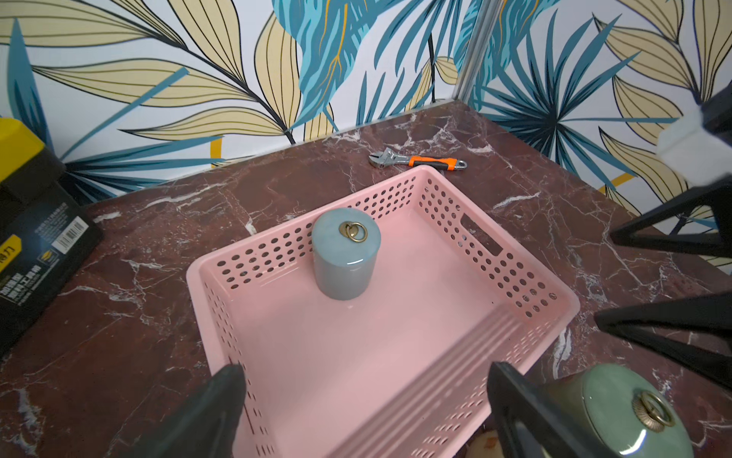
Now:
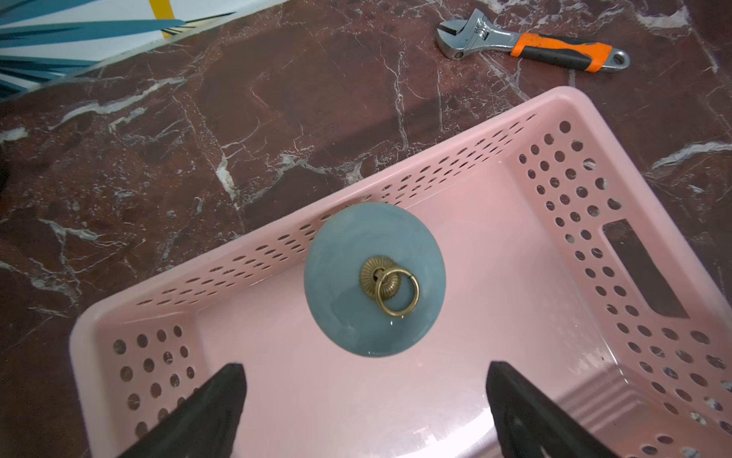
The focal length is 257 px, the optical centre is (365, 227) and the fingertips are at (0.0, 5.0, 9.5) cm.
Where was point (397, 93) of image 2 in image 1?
[351, 184]
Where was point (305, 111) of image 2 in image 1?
[299, 194]
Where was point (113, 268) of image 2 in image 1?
[171, 283]
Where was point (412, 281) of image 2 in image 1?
[363, 229]
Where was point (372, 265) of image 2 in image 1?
[344, 222]
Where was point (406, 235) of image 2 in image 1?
[359, 214]
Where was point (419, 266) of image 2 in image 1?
[366, 224]
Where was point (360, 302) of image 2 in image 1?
[340, 237]
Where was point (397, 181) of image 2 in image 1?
[353, 204]
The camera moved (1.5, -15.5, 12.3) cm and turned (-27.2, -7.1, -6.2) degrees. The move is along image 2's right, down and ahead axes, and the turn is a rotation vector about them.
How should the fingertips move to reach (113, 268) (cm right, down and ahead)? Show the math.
Same point in image 1: (171, 283)
Lens distortion: small
Without the rotation = (171, 283) rotated by (27.2, 7.1, 6.2) degrees = (214, 140)
Shift in y = 140 - 268 = -128 px
Pixels from centre = 140 - 227 = -87 px
Depth = (focal length · move down - pixels from centre · move ahead) / shift = (257 · (-15.5) - (-87) · 12.3) / (-128) = (-3983.5 - (-1070.1)) / (-128) = -2913.4 / (-128) = 22.8 cm
Right of the camera ≈ -22.4 cm
Down from the camera ≈ 3.4 cm
Offset = (right, down, depth) - fingertips = (-22.4, 3.4, 22.8) - (0.0, 5.0, 9.5) = (-22.4, -1.6, 13.3) cm
Between the fingers? no
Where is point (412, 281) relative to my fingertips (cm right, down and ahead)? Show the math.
Same point in image 1: (363, 229)
Lens distortion: small
Without the rotation = (363, 229) rotated by (27.2, 7.1, 6.2) degrees = (404, 99)
Shift in y = 99 - 281 = -182 px
Pixels from centre = 99 - 227 = -128 px
Depth = (focal length · move down - pixels from centre · move ahead) / shift = (257 · (-15.5) - (-128) · 12.3) / (-182) = (-3983.5 - (-1574.4)) / (-182) = -2409.1 / (-182) = 13.2 cm
Right of the camera ≈ 2.4 cm
Down from the camera ≈ 2.6 cm
Offset = (right, down, depth) - fingertips = (2.4, 2.6, 13.2) - (0.0, 5.0, 9.5) = (2.4, -2.4, 3.7) cm
Between the fingers? no
